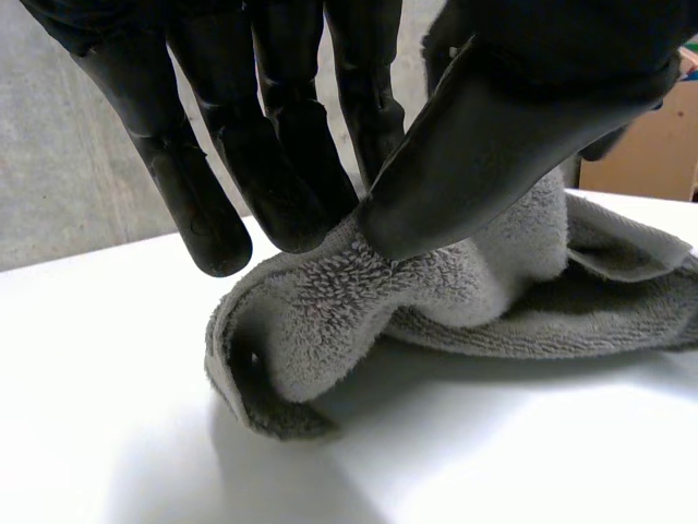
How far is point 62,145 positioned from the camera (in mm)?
576

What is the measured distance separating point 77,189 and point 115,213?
5.7cm

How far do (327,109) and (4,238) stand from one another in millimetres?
532

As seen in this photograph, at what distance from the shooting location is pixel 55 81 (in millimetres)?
555

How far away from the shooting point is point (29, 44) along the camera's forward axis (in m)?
0.533

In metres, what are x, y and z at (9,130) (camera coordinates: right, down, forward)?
(-0.435, -0.173, 0.542)

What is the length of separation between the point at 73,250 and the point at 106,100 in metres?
0.217

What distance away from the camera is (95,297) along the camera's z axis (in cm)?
48.8

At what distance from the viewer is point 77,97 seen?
1.876 feet

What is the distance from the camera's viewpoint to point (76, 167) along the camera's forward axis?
0.591 metres

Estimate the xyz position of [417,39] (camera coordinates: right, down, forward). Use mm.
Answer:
(132, -446, 840)

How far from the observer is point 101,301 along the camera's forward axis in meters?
0.479

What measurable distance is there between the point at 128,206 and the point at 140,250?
74 mm

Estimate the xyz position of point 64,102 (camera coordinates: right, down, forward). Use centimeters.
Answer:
(-38.0, -21.8, 56.5)

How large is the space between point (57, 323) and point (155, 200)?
0.892 feet

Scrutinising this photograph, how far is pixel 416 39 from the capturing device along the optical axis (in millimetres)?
839

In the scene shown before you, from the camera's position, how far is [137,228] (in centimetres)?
65.3
